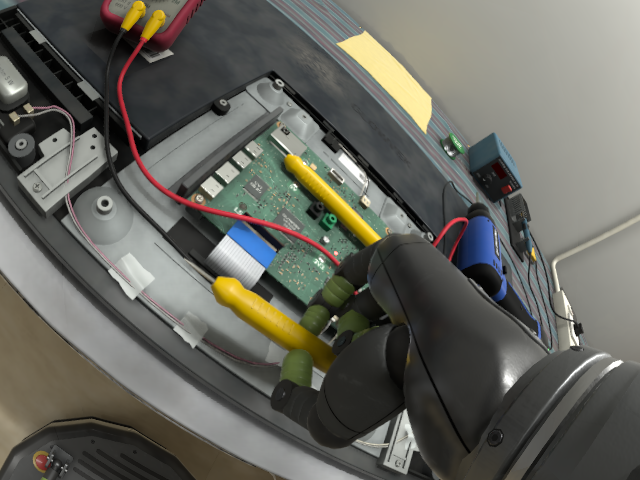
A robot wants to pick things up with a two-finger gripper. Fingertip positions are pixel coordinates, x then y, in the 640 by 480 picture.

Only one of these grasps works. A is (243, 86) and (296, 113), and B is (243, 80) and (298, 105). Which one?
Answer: B

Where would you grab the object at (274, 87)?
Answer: [[270, 77], [273, 111]]

